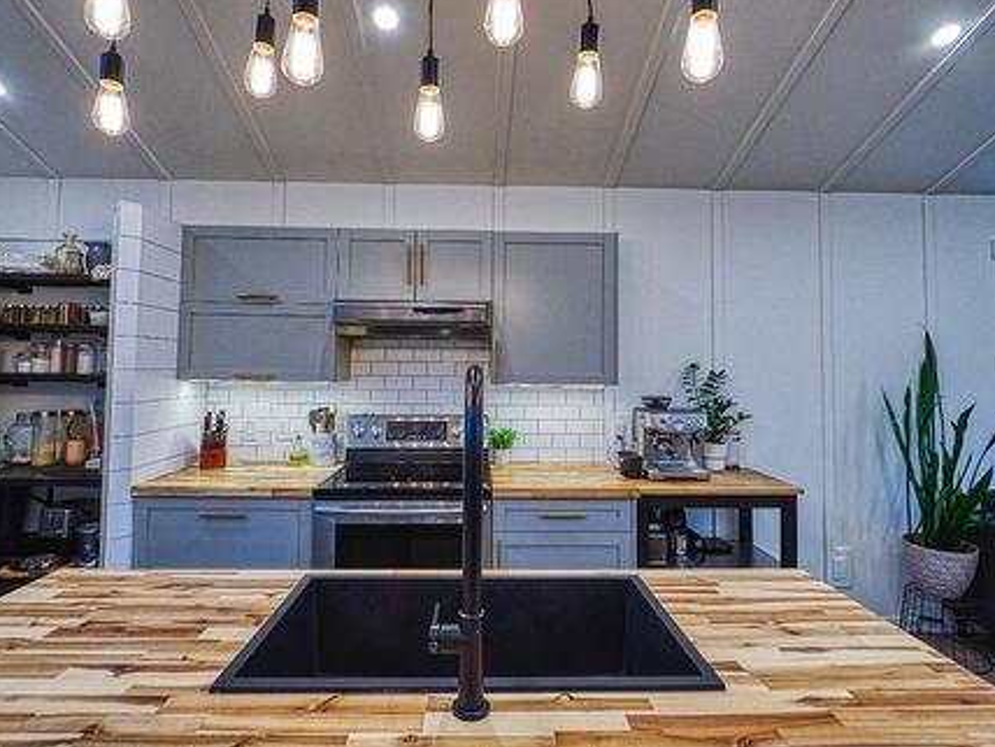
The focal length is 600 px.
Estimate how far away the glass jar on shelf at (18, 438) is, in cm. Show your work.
Edges: (19, 412), (17, 464)
Real size: about 26.8 cm
Size in the image = sqrt((19 - 17)^2 + (464 - 412)^2) = 52 px
Distance from the camera = focal length * real size / size in the image = 600 * 26.8 / 52 = 309.2 cm
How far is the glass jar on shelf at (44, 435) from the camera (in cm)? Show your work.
Edges: (45, 410), (44, 466)
Real size: about 28.4 cm
Size in the image = sqrt((45 - 44)^2 + (466 - 410)^2) = 56 px
Distance from the camera = focal length * real size / size in the image = 600 * 28.4 / 56 = 304.3 cm
